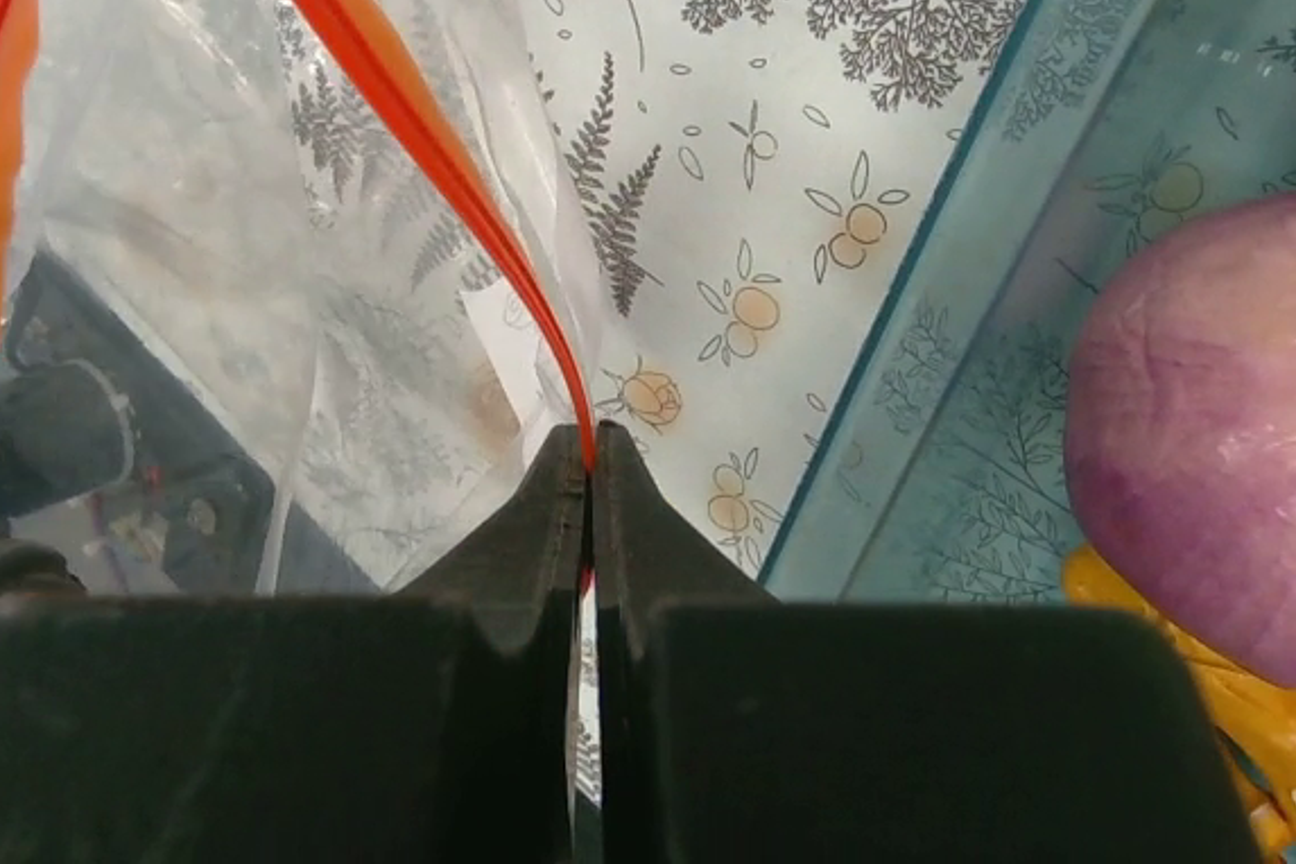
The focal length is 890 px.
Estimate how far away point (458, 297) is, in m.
0.291
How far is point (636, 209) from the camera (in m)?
0.243
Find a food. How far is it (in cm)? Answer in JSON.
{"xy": [1195, 401], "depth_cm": 12.6}
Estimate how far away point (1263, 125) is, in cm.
16.1
